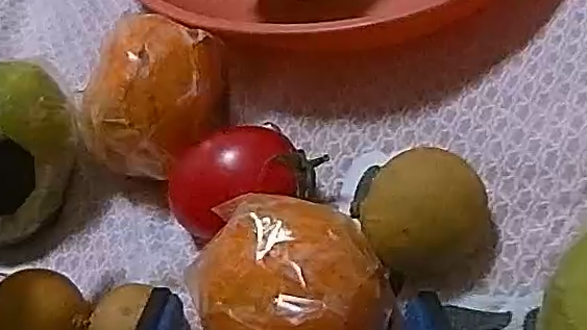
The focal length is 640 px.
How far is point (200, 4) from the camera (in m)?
0.203
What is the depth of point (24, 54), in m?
0.211
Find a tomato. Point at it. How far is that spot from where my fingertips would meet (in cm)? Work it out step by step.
Where the fingertips would meet: pixel (297, 327), depth ≈ 12.9 cm
Tomato: pixel (233, 174), depth ≈ 14.2 cm
Ahead = object depth - fingertip depth = 14.2 - 12.9 = 1.3 cm
Right of the fingertips ≈ -1.4 cm
Down from the fingertips ≈ -3.1 cm
Total distance = √(ahead² + right² + down²) = √(1.3² + (-1.4)² + (-3.1)²) = 3.6 cm
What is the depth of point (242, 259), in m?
0.118
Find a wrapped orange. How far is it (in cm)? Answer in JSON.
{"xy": [289, 298], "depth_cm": 11.2}
